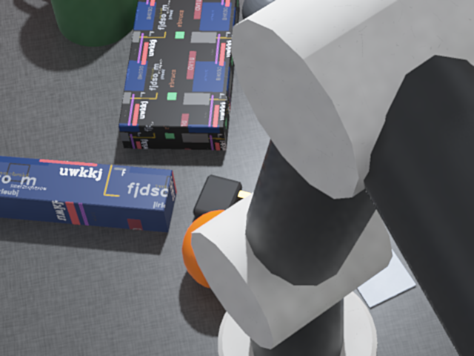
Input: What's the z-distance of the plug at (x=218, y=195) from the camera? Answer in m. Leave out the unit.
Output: 1.148
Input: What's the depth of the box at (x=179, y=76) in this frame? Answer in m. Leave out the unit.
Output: 1.200
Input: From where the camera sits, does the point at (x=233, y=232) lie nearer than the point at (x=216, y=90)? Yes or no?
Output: Yes
